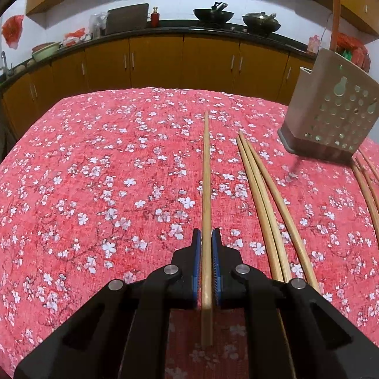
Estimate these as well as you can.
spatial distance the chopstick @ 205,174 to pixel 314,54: 1992 mm.
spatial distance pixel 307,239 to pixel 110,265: 157 mm.
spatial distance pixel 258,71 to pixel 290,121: 1163 mm.
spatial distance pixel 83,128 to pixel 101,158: 87 mm.
